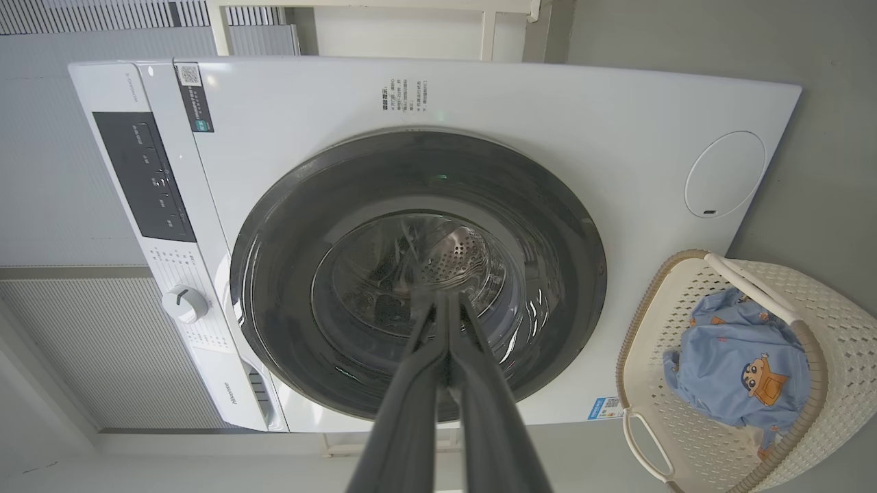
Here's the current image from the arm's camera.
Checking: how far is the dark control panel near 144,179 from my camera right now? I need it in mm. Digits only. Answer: 365
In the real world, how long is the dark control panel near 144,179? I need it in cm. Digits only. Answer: 14.5
